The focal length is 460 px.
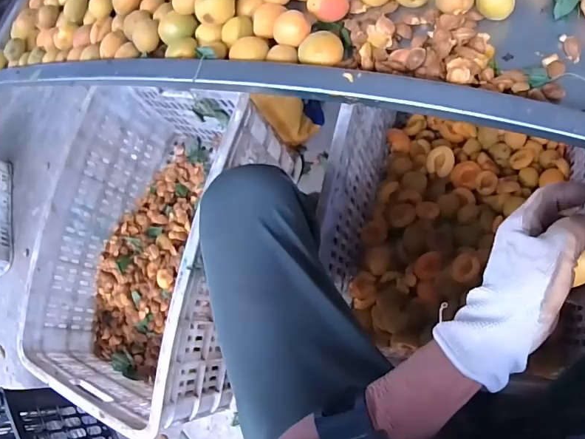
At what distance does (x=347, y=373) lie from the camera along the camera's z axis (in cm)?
38.9

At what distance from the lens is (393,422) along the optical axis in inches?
9.91

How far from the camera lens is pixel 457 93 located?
343 millimetres

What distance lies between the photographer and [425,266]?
2.059 ft

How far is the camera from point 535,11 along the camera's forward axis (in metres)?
0.406

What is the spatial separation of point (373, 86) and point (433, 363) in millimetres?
234

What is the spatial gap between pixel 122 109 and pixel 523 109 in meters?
0.757

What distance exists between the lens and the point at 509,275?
9.66 inches

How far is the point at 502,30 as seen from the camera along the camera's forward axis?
41.1cm

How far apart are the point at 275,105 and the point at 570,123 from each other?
0.532 m

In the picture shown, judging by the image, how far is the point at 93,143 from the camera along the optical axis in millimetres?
803

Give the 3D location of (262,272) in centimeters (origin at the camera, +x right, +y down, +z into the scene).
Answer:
(-2.7, 4.4, 39.1)

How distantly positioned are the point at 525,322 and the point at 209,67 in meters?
0.367

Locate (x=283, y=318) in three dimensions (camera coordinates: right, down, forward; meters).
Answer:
(-0.010, 0.084, 0.389)

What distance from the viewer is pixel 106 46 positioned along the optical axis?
53.7 centimetres

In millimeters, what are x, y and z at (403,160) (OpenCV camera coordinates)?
(185, -100, 752)
